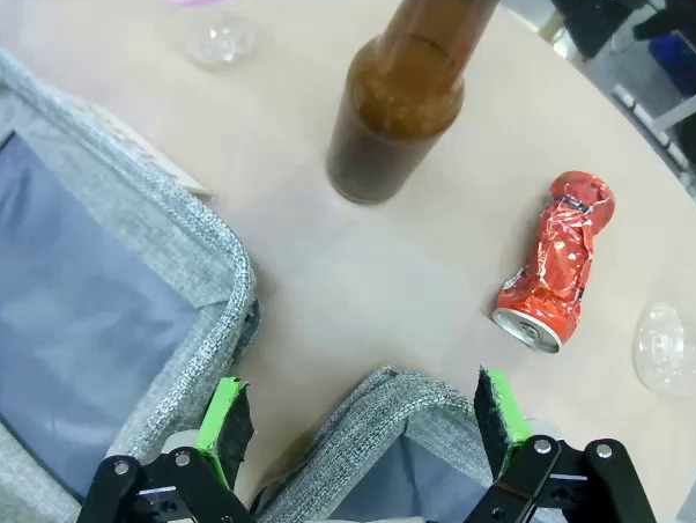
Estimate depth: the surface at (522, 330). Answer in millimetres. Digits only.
264
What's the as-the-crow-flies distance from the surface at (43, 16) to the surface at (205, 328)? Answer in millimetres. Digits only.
328
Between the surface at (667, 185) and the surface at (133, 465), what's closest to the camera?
surface at (133, 465)
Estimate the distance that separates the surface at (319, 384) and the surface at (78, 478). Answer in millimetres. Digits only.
181
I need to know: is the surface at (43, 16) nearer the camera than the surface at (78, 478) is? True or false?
False.
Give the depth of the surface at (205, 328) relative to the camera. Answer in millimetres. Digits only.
234
